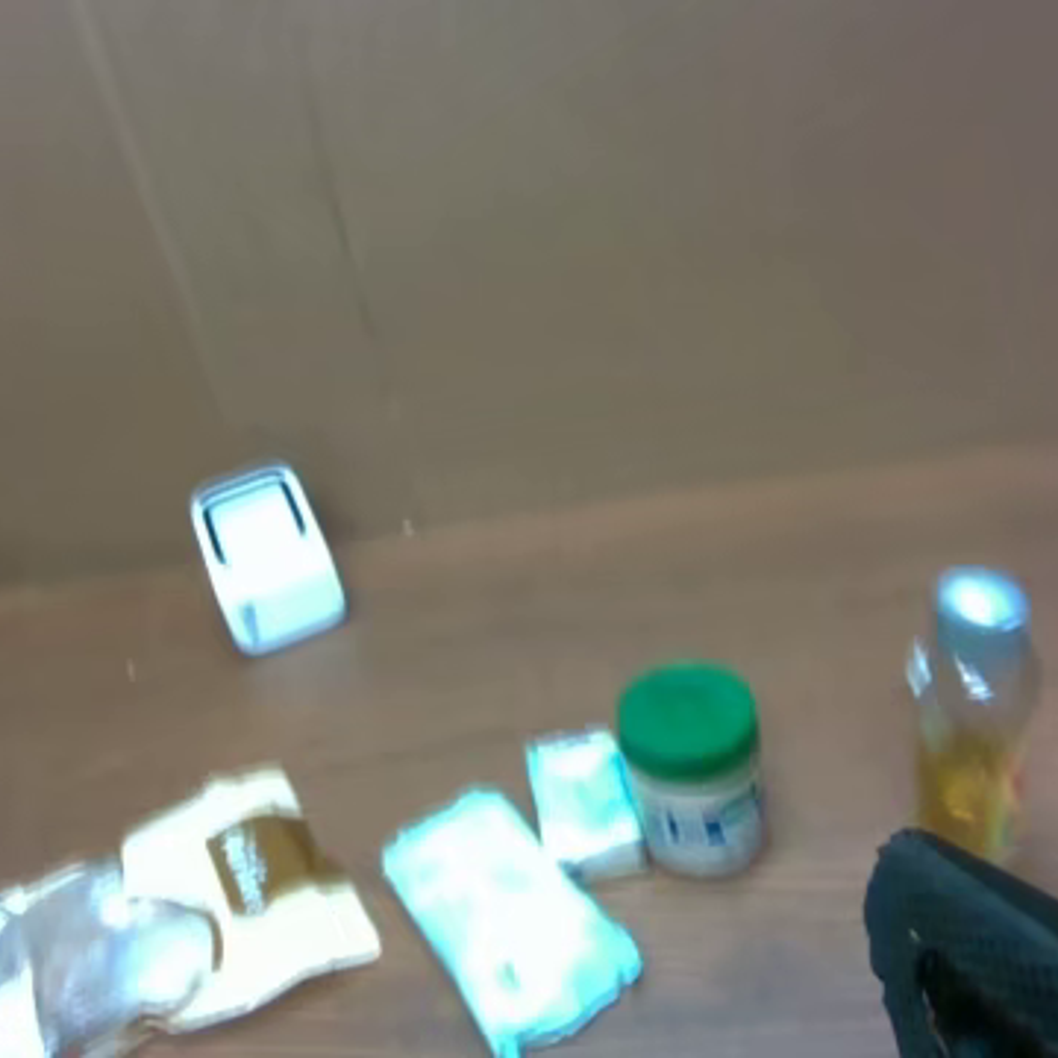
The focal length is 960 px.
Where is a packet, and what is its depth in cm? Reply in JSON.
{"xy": [542, 959], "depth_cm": 43.0}
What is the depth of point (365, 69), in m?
0.645
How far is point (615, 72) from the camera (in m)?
0.622
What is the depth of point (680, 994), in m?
0.419
